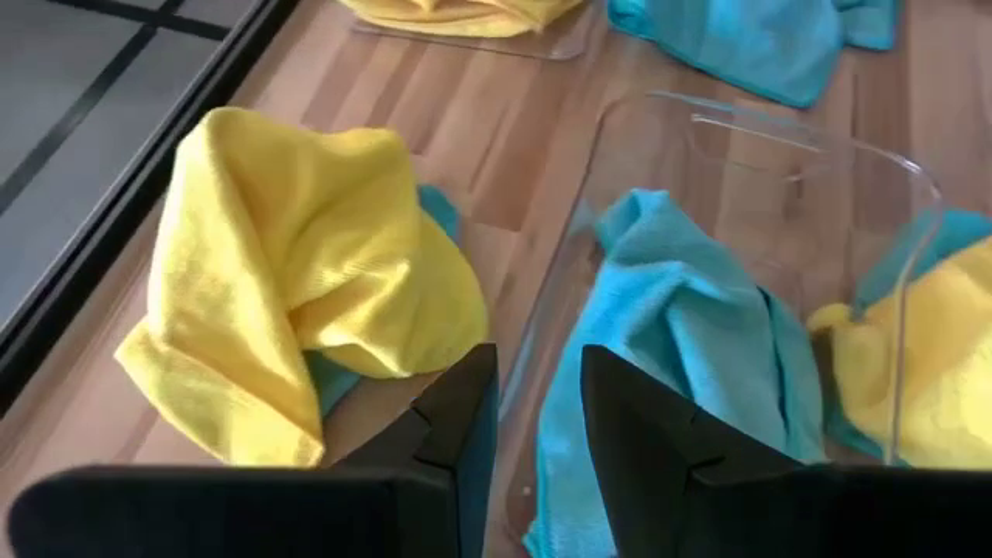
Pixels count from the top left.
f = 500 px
In the left-right direction, how far is the teal towel at (x=681, y=335) from the fingers? Use centimetres.
Right by 8.3 centimeters.
Would moving the gripper 6 centimeters in its pointing direction leave it still before the teal towel at (x=681, y=335)?
Yes.
